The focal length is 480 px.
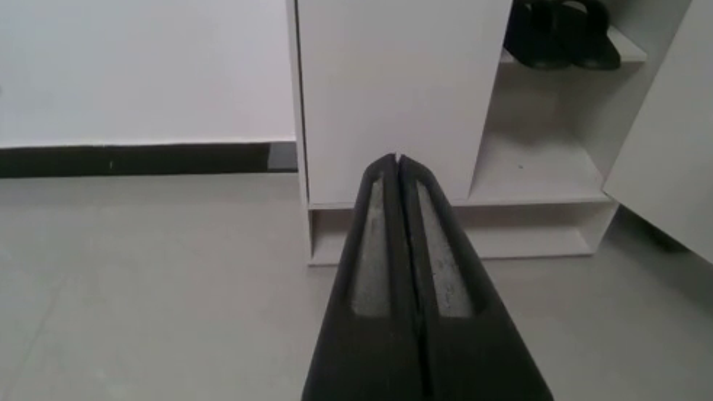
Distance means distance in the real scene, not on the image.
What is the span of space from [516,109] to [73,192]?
0.856 m

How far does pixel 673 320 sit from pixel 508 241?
0.900 feet

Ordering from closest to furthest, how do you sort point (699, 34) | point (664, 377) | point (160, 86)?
1. point (699, 34)
2. point (664, 377)
3. point (160, 86)

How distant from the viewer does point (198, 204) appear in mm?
890

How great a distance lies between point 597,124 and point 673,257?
0.286m

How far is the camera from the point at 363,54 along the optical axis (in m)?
0.533

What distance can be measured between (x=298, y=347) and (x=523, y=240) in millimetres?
425

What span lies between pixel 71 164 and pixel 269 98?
0.411 meters

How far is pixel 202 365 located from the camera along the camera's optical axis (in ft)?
2.205

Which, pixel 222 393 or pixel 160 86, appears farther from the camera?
pixel 160 86

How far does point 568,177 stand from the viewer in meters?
0.769

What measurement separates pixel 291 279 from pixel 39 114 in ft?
1.800

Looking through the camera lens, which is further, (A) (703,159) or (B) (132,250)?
(B) (132,250)

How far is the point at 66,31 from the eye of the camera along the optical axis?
2.486 ft

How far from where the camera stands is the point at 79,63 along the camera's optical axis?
2.606ft

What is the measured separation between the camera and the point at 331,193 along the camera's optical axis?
2.204ft

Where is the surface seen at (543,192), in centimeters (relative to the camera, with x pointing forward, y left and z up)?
(74.3, -29.3, 1.3)

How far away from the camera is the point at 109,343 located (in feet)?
2.268

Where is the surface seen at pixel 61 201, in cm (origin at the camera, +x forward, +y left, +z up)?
(89.1, 55.3, -0.1)

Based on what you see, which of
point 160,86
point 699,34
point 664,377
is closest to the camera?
point 699,34

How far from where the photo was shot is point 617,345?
0.714 metres

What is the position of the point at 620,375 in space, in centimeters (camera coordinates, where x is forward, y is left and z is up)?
(68.0, -37.8, -25.0)

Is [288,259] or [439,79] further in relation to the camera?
[288,259]
